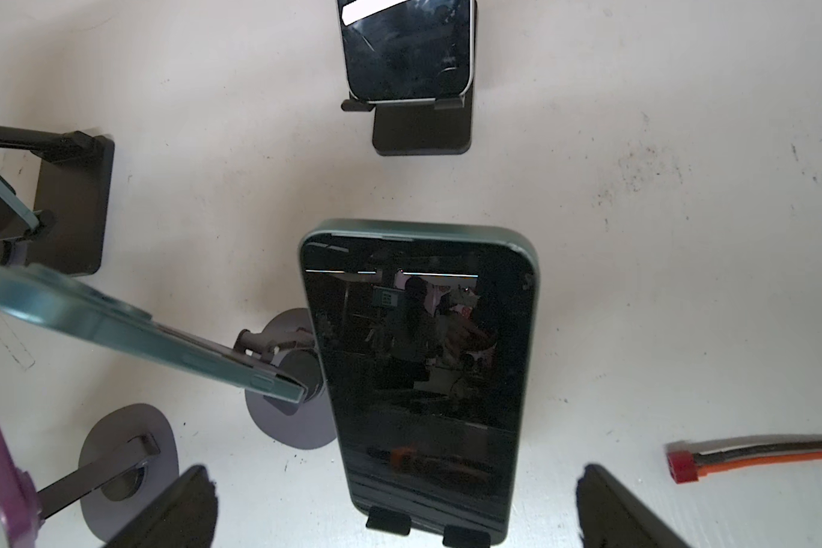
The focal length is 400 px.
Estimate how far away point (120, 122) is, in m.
0.374
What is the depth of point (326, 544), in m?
0.250
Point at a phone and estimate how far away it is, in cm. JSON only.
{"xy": [420, 295], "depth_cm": 12.7}
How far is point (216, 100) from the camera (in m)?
0.353
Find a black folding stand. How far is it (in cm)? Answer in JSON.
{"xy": [71, 200], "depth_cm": 35.5}
